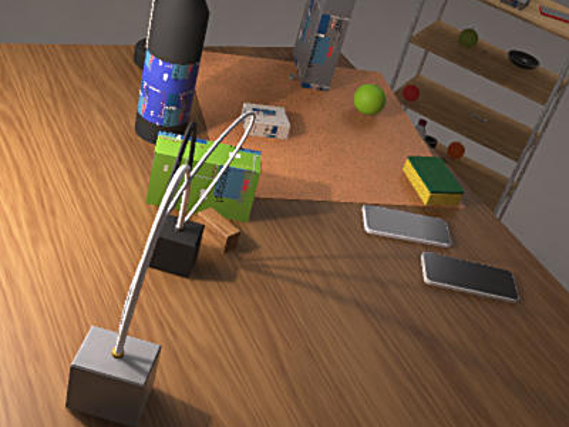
Based on this photo, what's the distance between the phone at [406, 227] and the box at [266, 121]?
A: 1.1 feet
B: 0.5 feet
A
Does the spot at [157, 329] appear closer to the camera than the box at [266, 121] in this picture?
A: No
B: Yes
B
The spot at [113, 419] closer than the spot at [158, 87]?
A: Yes
B: No
A
The phone at [406, 227] is less than 10 feet from camera, true?
A: Yes
B: No
A
Tell me how far into the scene the spot at [137, 414] sits, measured from the camera.
A: 8.6 feet
B: 5.1 feet
C: 1.8 feet
D: 3.0 feet
D
